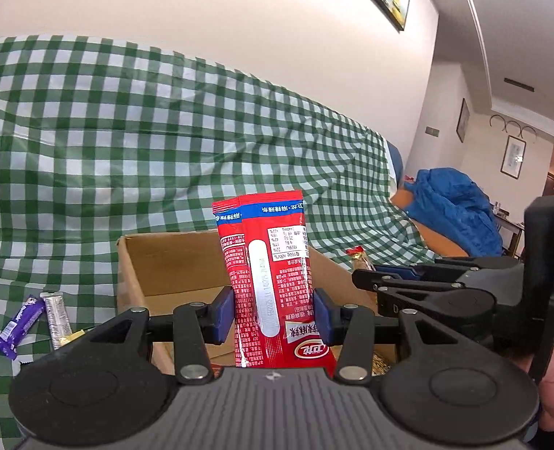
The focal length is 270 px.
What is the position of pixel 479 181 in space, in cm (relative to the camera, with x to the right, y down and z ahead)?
(297.5, -65.6, 312.4)

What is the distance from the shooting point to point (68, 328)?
0.263 metres

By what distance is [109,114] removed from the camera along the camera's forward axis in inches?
17.27

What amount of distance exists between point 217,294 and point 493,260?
1.267ft

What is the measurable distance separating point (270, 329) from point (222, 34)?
2.539 feet

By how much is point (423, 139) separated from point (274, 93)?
8.633 ft

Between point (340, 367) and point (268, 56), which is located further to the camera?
point (268, 56)

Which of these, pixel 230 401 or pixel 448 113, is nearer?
pixel 230 401

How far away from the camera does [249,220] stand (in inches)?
6.10

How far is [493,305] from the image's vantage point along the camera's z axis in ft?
0.389

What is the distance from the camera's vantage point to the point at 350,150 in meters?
0.997

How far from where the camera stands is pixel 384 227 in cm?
115.3

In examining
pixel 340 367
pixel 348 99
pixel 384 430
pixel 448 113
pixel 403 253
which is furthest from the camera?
pixel 448 113

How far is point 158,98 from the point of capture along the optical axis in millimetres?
501

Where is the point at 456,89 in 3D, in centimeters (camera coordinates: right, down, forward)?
(213.4, -160.9, 238.6)

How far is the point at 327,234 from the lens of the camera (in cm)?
88.6

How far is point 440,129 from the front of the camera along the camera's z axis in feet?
8.427

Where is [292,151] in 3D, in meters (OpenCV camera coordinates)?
(0.047, -0.222, 0.796)

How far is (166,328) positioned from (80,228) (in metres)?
0.489

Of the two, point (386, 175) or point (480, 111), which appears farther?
point (480, 111)

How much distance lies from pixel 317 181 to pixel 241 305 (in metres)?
0.707

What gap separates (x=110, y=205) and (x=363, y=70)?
4.067ft

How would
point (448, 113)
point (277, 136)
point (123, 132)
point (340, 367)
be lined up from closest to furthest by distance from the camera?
point (340, 367) < point (123, 132) < point (277, 136) < point (448, 113)
